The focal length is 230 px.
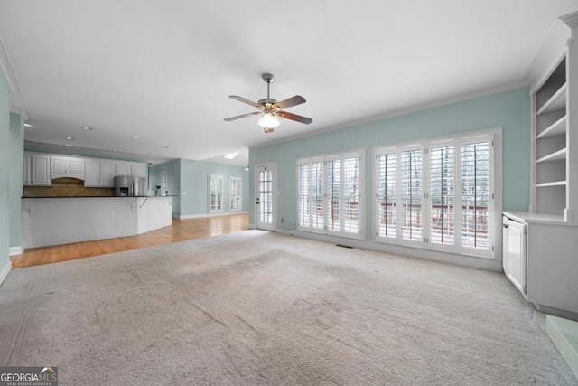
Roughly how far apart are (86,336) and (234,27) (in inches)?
114

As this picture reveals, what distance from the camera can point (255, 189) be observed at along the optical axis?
23.9ft

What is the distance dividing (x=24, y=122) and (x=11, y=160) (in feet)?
4.07

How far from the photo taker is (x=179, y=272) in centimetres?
327

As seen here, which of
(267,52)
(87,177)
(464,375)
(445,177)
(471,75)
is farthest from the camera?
(87,177)

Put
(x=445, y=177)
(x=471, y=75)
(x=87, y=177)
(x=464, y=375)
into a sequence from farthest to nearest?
(x=87, y=177) > (x=445, y=177) > (x=471, y=75) > (x=464, y=375)

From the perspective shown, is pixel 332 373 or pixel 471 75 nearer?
pixel 332 373

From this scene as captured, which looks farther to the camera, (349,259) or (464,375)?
(349,259)

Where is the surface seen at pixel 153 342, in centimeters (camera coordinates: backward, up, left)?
(-174, -114, 104)

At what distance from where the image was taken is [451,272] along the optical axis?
3314 millimetres

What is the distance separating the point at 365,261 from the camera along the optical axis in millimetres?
3828

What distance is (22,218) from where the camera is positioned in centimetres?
454

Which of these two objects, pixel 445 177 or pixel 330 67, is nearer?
pixel 330 67

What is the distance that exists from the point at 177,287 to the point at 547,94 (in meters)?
5.33

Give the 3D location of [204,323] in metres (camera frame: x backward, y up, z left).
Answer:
(-2.01, -1.14, 0.74)

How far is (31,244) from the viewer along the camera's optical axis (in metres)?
4.73

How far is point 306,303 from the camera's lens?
2.38 metres

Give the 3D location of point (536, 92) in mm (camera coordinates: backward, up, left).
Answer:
(-3066, 1346, -3316)

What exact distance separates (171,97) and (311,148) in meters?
3.28

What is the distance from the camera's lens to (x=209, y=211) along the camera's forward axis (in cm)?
1071

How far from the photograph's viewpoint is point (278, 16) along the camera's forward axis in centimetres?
198

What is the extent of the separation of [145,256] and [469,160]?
5636mm

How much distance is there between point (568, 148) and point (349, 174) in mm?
3168
